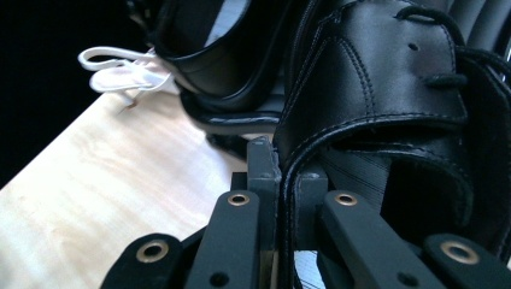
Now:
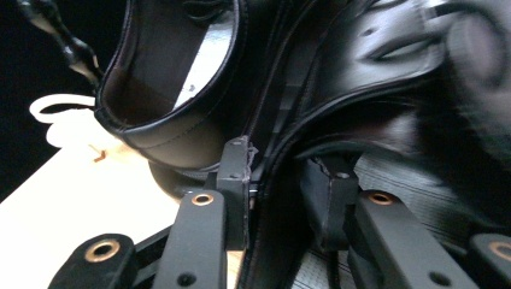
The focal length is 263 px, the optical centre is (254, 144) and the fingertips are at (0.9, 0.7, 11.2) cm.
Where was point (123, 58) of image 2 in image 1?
[168, 10]
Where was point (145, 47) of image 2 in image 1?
[183, 3]
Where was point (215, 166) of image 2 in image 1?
[232, 96]
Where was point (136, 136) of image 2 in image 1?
[183, 63]
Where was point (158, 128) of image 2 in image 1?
[197, 57]
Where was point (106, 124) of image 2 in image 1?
[162, 54]
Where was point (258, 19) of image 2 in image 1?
out of view
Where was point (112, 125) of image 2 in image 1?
[166, 55]
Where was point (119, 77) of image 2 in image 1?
[166, 24]
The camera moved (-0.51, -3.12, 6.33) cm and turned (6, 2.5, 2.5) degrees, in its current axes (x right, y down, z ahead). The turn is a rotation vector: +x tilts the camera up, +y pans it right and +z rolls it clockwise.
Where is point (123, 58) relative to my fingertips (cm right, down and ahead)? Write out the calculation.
In image 1: (168, 10)
Lens distortion: small
Without the rotation = (168, 10) rotated by (-6, -2.5, -2.5) degrees = (154, 45)
Parallax in x = 154 - 123 = 31 px
Pixels from centre = 154 - 254 = -100 px
Depth = (focal length · move right - pixels from centre · move ahead) / parallax = (263 · (-0.51) - (-100) · 6.33) / 31 = (-134.13 - (-633)) / 31 = 498.87 / 31 = 16.1 cm
Right of the camera = (x - centre x) · depth / focal length = (123 - 254) · 16.1 / 263 = -8.0 cm
Down from the camera = (y - centre y) · depth / focal length = (58 - 144) · 16.1 / 263 = -5.3 cm
Offset = (right, down, depth) - fingertips = (-8.0, -5.3, 16.1) - (0.9, 0.7, 11.2) = (-8.9, -6.0, 4.9) cm
Would the fingertips close on that exact spot? no
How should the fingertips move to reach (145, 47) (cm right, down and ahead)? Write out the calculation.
In image 1: (183, 3)
Lens distortion: small
Without the rotation = (183, 3) rotated by (-6, -2.5, -2.5) degrees = (169, 38)
Parallax in x = 169 - 145 = 24 px
Pixels from centre = 169 - 254 = -85 px
Depth = (focal length · move right - pixels from centre · move ahead) / parallax = (263 · (-0.51) - (-85) · 6.33) / 24 = (-134.13 - (-538.05)) / 24 = 403.92 / 24 = 16.8 cm
Right of the camera = (x - centre x) · depth / focal length = (145 - 254) · 16.8 / 263 = -7.0 cm
Down from the camera = (y - centre y) · depth / focal length = (47 - 144) · 16.8 / 263 = -6.2 cm
Offset = (right, down, depth) - fingertips = (-7.0, -6.2, 16.8) - (0.9, 0.7, 11.2) = (-7.9, -6.9, 5.6) cm
Would the fingertips close on that exact spot? no
